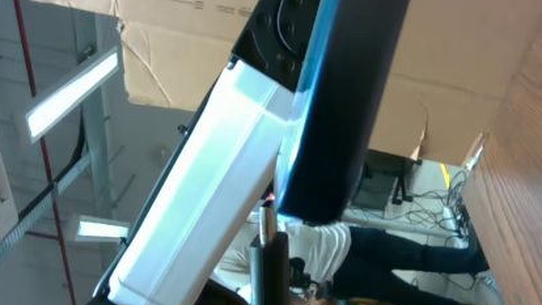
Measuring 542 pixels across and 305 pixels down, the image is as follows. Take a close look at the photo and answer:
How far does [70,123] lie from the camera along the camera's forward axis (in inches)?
148.09

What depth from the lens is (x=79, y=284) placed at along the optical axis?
436.6 centimetres

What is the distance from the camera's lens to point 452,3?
0.659 meters

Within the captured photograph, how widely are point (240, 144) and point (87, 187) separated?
4.325m

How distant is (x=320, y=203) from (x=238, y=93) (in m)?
0.190

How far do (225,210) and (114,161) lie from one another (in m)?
4.494

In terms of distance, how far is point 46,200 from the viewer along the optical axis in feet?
10.948

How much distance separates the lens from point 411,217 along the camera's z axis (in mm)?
3431

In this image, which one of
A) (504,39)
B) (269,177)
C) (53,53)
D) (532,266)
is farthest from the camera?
(53,53)

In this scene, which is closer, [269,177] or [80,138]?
[269,177]

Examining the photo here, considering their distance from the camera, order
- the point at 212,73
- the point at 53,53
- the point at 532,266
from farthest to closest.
the point at 53,53 > the point at 212,73 > the point at 532,266

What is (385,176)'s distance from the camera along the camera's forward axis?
3.480m

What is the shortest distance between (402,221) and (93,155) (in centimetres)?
281.5

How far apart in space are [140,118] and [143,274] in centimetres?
414.1

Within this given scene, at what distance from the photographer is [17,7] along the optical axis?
295.0cm

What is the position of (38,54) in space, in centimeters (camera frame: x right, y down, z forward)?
(-185.7, -78.0, 349.0)

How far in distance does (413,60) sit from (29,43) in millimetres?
3485

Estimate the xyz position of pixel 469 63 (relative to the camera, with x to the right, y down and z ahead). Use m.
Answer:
(0.325, -0.145, 0.694)

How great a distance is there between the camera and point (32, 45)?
3450 millimetres

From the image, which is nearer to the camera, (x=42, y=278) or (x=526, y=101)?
(x=526, y=101)

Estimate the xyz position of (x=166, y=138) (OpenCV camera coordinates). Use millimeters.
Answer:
(-1035, -137, 4294)

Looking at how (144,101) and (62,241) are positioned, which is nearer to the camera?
(144,101)

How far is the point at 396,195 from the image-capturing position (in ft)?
11.574
